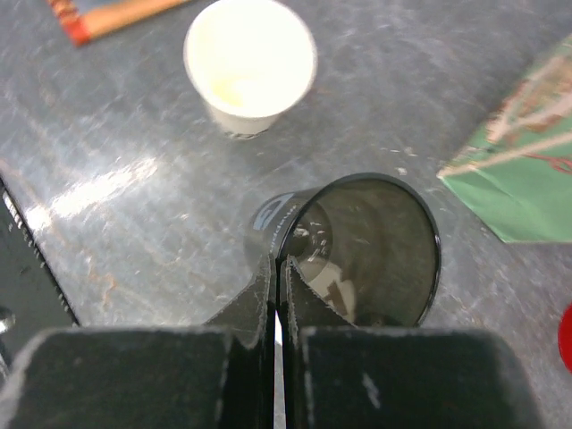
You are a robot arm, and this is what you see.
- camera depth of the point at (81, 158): 321 millimeters
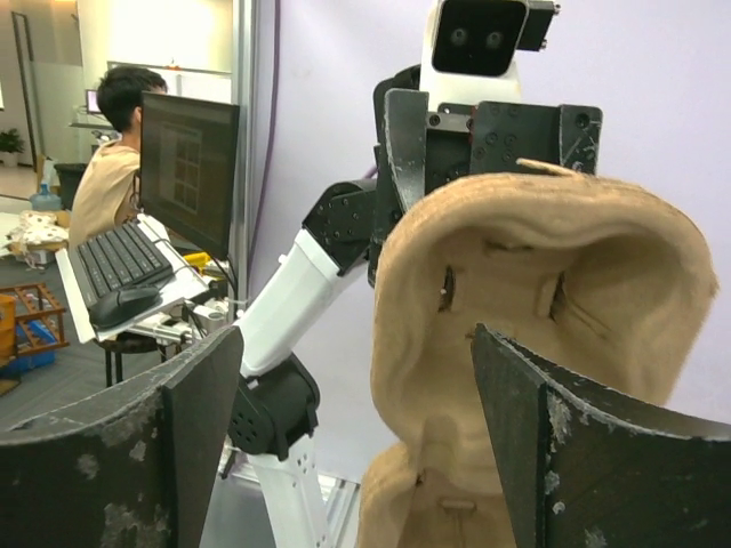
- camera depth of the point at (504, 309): 181 millimeters
